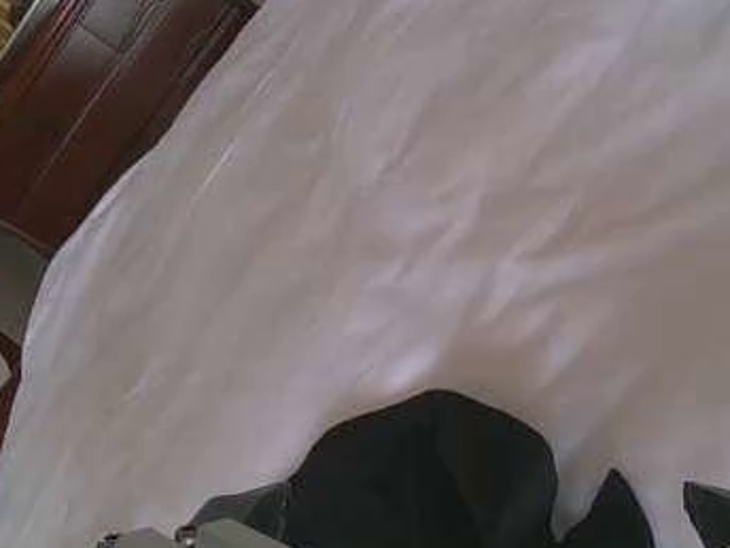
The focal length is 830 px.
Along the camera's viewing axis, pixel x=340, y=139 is 68.3 cm out.
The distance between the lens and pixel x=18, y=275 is 312.4 cm.
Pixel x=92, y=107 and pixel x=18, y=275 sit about 71.1 cm from each other.
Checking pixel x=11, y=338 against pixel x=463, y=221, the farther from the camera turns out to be pixel x=11, y=338.
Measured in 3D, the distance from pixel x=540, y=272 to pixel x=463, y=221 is 8.5 cm.
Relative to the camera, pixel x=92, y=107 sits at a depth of 284.4 cm.
